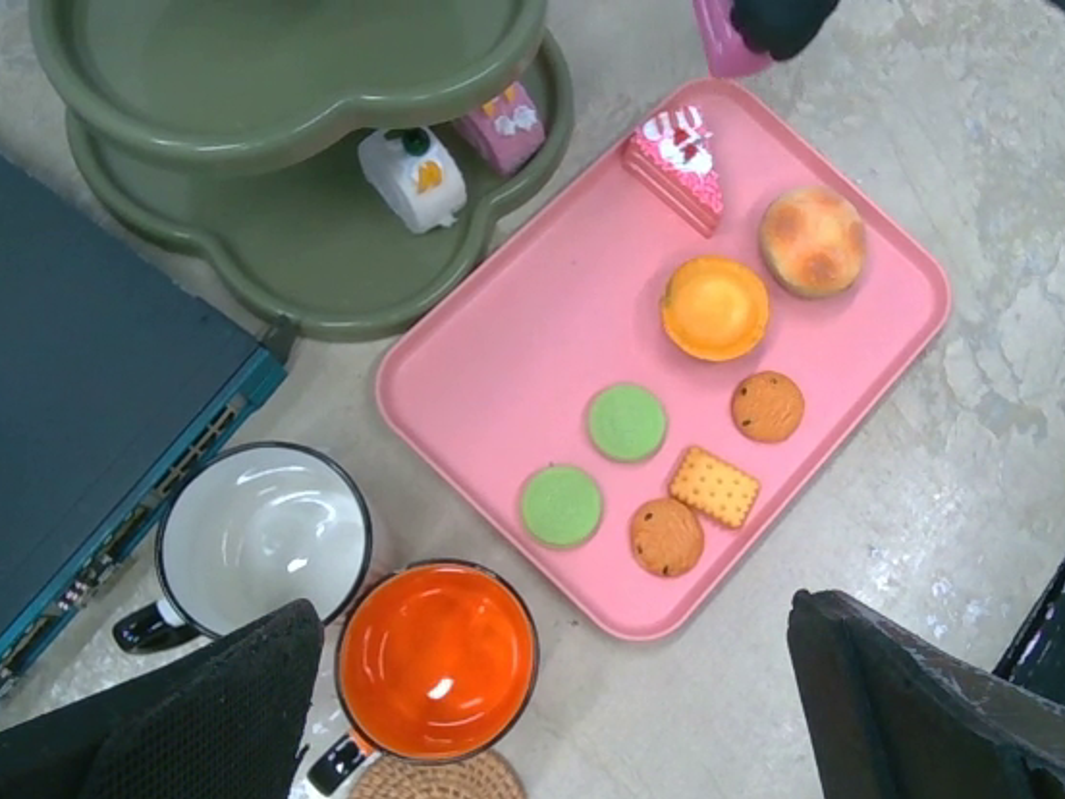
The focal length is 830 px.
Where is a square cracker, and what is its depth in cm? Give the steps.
Position in the image: (710, 483)
Edges: (678, 468), (751, 508)
Span in pixels = √((751 - 678)² + (508 - 468)²) = 83 px
Actual span ≈ 4.7 cm
Distance from the camera = focal length × actual span / span in pixels = 830 × 4.7 / 83 = 47.0 cm
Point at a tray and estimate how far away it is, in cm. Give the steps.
Position in the image: (541, 332)
Edges: (533, 219), (805, 479)
Span in pixels = √((805 - 533)² + (479 - 219)²) = 376 px
Actual span ≈ 22.1 cm
Distance from the camera = focal length × actual span / span in pixels = 830 × 22.1 / 376 = 48.8 cm
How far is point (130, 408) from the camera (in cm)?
40.4
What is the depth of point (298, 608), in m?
0.137
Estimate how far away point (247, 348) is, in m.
0.418
